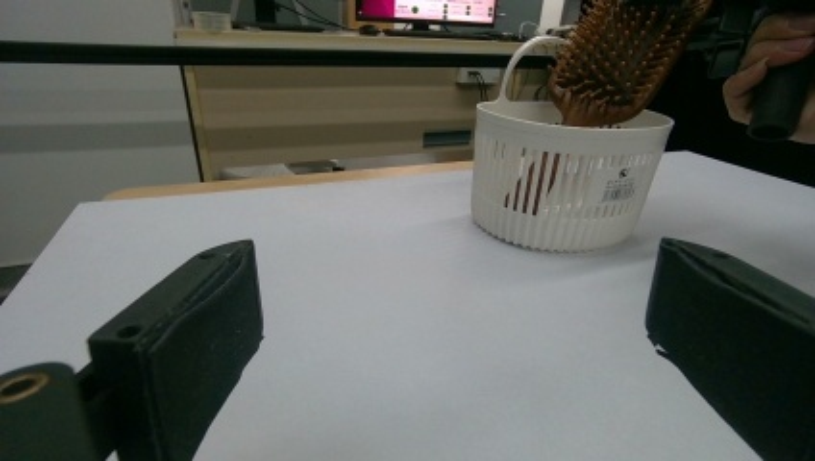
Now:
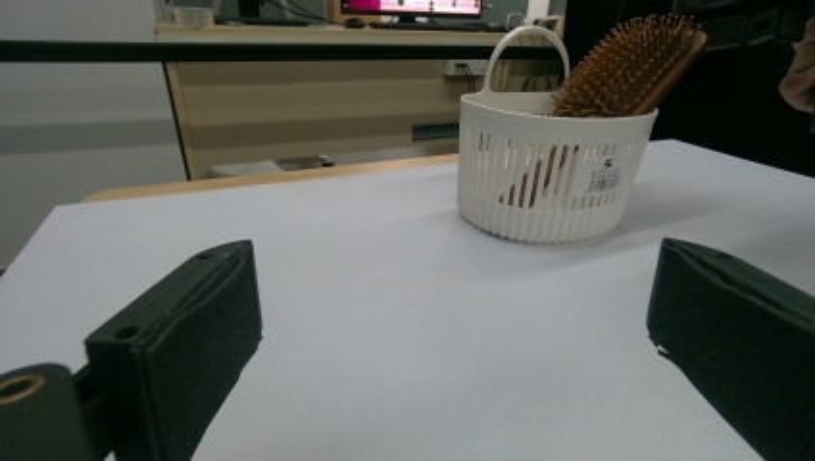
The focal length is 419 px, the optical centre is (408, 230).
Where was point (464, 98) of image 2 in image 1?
[479, 106]
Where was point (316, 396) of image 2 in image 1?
[331, 396]
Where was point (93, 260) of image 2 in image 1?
[114, 257]
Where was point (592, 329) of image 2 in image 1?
[605, 338]
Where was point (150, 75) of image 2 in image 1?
[168, 78]
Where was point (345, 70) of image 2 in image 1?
[358, 76]
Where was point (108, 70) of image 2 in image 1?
[127, 72]
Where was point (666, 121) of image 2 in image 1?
[680, 133]
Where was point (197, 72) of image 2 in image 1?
[213, 75]
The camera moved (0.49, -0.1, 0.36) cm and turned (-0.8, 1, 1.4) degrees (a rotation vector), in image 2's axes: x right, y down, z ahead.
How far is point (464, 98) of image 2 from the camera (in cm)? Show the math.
Match in image 1: (479, 106)
Lens distortion: small
Without the rotation = (479, 106) rotated by (0.8, -1, -1.4) degrees = (469, 98)
Disparity in x = 469 - 464 = 5 px, too small to triangulate
Estimated depth ~ 34.1 cm
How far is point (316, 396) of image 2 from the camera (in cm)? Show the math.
Match in image 1: (331, 396)
Lens distortion: small
Without the rotation = (331, 396) rotated by (0.8, -1, -1.4) degrees = (328, 392)
Disparity in x = 328 - 316 = 12 px
Pixels from centre = 328 - 408 = -80 px
Depth = (focal length * move right - pixels from centre * move ahead) / disparity = (419 * 0.49 - (-80) * 0.36) / 12 = (205.31 - (-28.8)) / 12 = 234.11 / 12 = 19.5 cm
